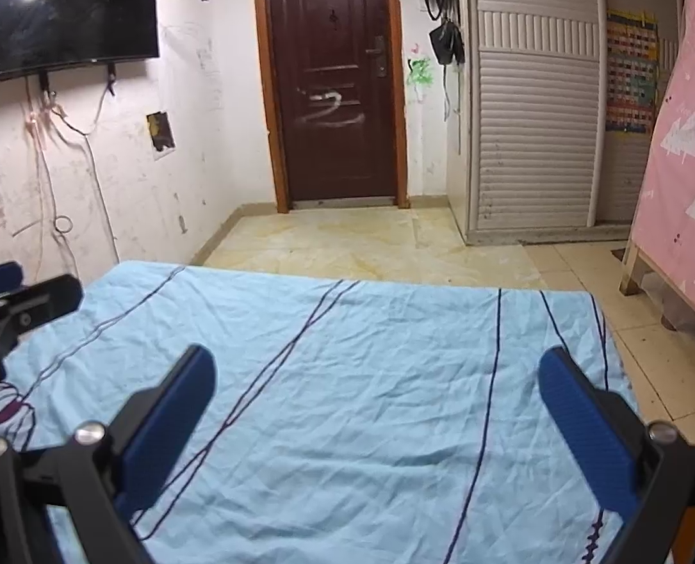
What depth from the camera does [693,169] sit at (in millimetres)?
963

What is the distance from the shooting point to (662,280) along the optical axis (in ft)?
4.175

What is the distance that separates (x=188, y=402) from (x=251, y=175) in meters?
2.717

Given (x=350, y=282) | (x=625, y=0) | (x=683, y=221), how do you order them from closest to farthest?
(x=350, y=282) → (x=683, y=221) → (x=625, y=0)

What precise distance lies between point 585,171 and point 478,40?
0.904 metres

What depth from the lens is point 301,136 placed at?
2.492m

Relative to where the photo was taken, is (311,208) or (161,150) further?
(311,208)

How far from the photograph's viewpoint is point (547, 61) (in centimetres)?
151.6

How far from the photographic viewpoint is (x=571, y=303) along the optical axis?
33.3 centimetres

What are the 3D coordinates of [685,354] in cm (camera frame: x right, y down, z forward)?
(129.8, 32.6, 110.2)

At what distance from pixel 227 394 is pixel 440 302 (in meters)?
0.202

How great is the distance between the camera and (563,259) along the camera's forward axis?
184.1cm

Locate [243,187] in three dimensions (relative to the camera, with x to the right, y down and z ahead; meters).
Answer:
(-0.744, -0.651, 2.667)

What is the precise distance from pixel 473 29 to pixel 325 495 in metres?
1.914

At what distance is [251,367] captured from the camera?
0.311 m

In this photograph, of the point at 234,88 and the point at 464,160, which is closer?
the point at 464,160

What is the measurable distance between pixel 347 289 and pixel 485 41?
5.605 feet

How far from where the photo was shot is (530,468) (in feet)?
0.665

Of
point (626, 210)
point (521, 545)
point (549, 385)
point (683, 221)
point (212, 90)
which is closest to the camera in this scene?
point (549, 385)

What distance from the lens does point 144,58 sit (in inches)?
52.75

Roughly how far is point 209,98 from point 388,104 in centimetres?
114.7

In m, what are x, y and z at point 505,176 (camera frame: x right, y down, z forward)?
(0.808, -0.533, 1.855)

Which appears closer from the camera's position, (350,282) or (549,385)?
(549,385)
